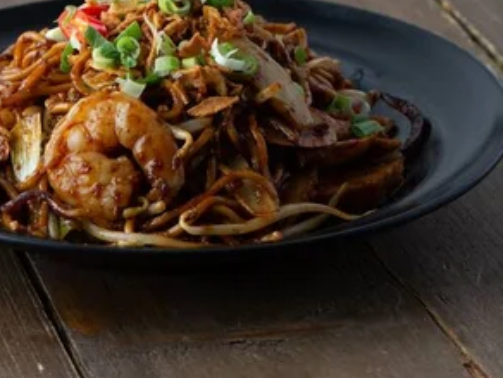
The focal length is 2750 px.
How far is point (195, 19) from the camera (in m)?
1.12
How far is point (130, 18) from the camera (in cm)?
112.4
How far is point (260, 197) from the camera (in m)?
1.08
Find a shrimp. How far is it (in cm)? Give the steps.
Position in the image: (104, 157)
Edge pixels: (45, 164), (176, 147)
Apparent size = √((176 − 45)² + (164 − 147)²) = 132 px
Actual size ≈ 5.2 cm
Distance = focal length × actual size / apparent size = 2750 × 5.2 / 132 = 108.3 cm
